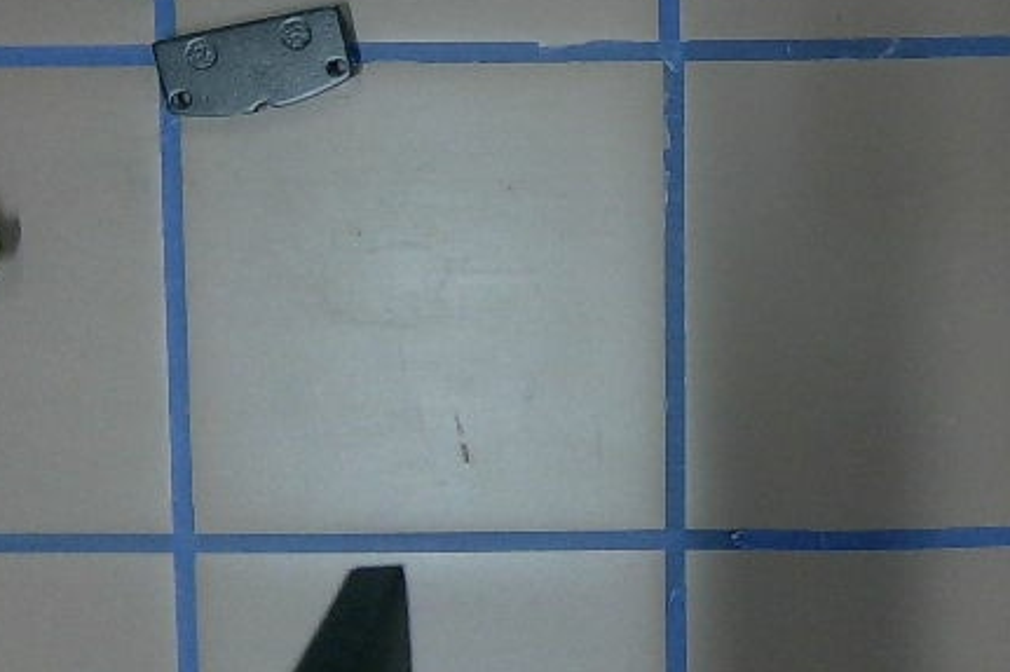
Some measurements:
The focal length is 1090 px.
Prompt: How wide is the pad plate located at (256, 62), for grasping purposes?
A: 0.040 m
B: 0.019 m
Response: A

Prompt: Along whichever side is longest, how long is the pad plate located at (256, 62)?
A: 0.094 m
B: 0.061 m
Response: A

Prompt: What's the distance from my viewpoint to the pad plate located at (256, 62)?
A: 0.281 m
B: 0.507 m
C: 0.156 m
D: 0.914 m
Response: B

